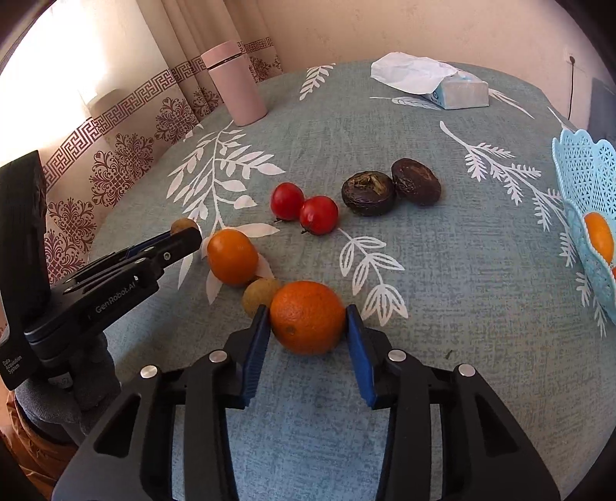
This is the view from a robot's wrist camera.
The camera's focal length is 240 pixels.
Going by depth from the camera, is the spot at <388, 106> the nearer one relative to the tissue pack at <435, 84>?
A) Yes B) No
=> B
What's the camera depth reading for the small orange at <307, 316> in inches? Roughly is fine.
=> 4 inches
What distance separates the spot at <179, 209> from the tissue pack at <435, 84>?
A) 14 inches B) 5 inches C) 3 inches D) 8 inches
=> A
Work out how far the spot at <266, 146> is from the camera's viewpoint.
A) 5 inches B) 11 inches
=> B
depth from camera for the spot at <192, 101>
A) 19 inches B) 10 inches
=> A
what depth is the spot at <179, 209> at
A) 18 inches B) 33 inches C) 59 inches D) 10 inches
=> D
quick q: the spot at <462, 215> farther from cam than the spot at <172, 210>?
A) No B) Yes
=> A
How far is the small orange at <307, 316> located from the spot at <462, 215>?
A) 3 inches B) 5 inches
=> B
